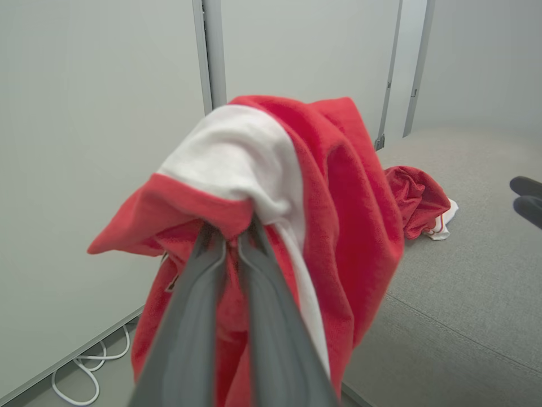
**Not the pixel distance, the real one: how far is the spot at pixel x=528, y=139 from the spot at pixel x=378, y=381? Round it. Use a full sentence.**
The segment joining the spot at pixel x=528, y=139 and the spot at pixel x=378, y=381 has a length of 95 cm.

**Estimate depth: the spot at pixel x=450, y=37. Round it. Use a full sentence.**
Looking through the camera, the spot at pixel x=450, y=37 is about 119 cm away.

**is the spot at pixel x=342, y=90 behind the spot at pixel x=57, y=137 depth-wise
True or false?**
True

**Guess how far the spot at pixel x=378, y=381 is from the lens. Round it. Use a full sentence.**
The estimated depth of the spot at pixel x=378, y=381 from the camera is 46 cm.

**the spot at pixel x=528, y=139 further than 43 cm from cam
True or false?**
True

**Determine the distance from the spot at pixel x=100, y=277 to the spot at pixel x=57, y=137. Round it. Reply in plain English.**
Straight-line distance, the spot at pixel x=100, y=277 to the spot at pixel x=57, y=137: 33 cm.

**Any idea how far the spot at pixel x=450, y=37 is from the spot at pixel x=468, y=298? Round it. Use a full sentence.**
The distance from the spot at pixel x=450, y=37 to the spot at pixel x=468, y=298 is 124 cm.

**Less than 20 cm from the camera: is that where the spot at pixel x=468, y=298 is? True or false?**
False

